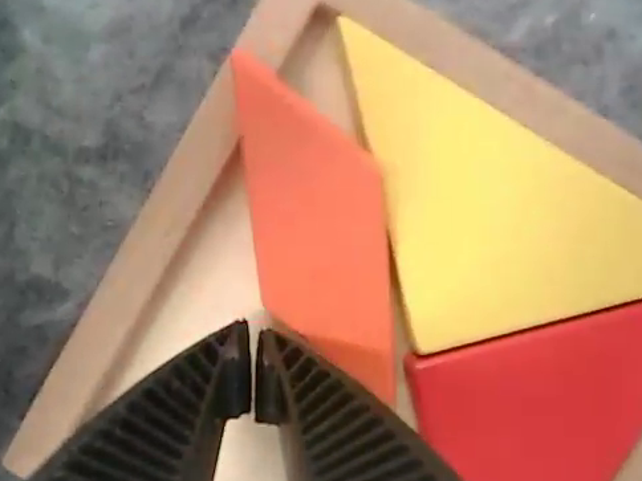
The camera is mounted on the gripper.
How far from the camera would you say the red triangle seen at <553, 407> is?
123 mm
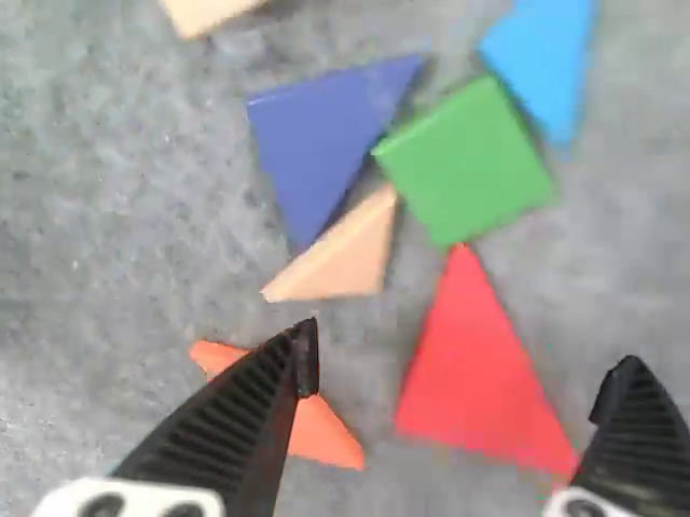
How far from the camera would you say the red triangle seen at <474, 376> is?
166 mm
